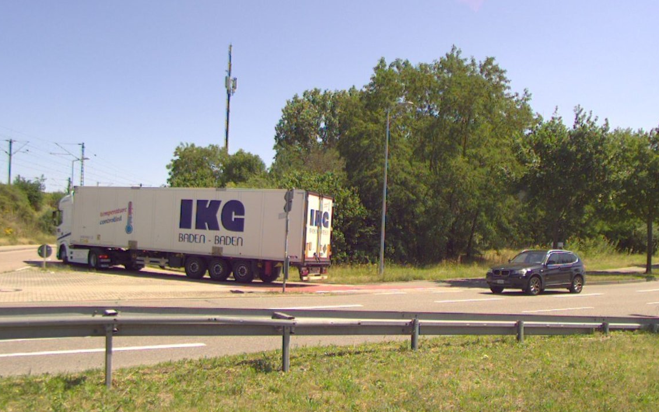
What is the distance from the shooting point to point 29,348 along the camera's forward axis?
8.02 meters

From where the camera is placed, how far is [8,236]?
4506cm

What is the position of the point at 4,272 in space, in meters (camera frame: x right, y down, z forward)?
(-12.77, 2.51, 22.33)

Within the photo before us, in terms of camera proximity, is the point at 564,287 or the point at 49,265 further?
the point at 49,265

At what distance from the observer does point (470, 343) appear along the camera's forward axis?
8.25m

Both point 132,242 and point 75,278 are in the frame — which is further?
point 132,242

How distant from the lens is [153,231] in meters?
26.8

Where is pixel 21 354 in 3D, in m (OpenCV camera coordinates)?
(-4.21, 1.95, 7.68)

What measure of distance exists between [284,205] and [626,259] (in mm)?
32979

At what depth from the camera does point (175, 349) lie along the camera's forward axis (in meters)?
8.16

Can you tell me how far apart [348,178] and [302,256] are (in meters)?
15.5

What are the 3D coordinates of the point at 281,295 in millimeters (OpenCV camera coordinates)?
(-1444, 2627, 17312)

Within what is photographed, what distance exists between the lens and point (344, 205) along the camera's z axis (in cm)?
3387

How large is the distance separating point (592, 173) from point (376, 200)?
12.4 meters

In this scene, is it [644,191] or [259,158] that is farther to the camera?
[259,158]

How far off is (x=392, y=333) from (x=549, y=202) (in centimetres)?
2275

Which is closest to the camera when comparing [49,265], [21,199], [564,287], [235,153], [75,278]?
[75,278]

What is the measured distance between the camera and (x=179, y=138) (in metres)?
53.0

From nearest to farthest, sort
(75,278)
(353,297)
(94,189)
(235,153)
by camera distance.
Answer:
(353,297), (75,278), (94,189), (235,153)

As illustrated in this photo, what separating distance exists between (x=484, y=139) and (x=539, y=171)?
12.3 metres

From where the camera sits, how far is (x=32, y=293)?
1607 cm

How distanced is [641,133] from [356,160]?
17920mm

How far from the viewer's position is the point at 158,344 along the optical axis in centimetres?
849
